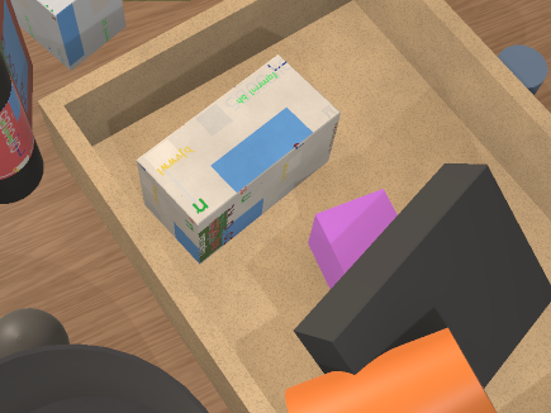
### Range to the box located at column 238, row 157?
59.1 centimeters.

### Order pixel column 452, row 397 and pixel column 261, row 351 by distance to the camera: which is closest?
Pixel column 452, row 397.

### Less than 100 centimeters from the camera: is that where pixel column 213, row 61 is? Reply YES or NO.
YES.

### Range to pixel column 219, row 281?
63.0 centimeters.

